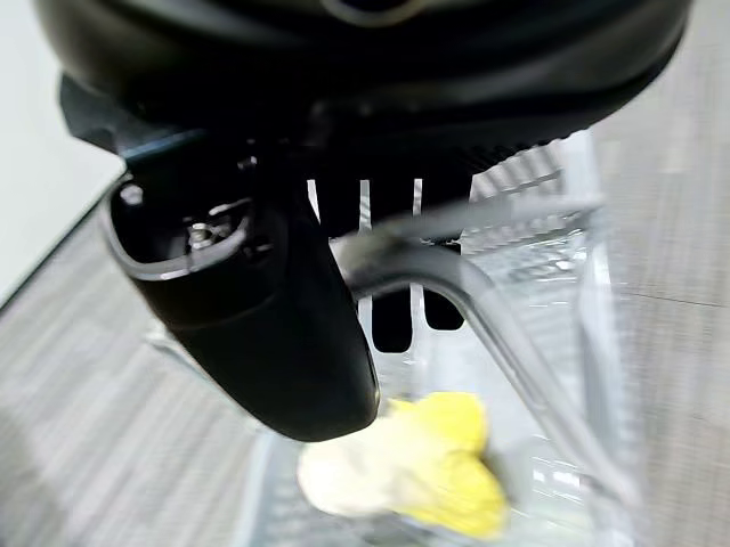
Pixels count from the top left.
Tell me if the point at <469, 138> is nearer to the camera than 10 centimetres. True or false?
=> True.
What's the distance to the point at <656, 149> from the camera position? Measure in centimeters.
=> 72.0 centimetres.
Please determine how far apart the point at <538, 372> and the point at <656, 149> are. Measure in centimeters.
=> 84.4 centimetres.
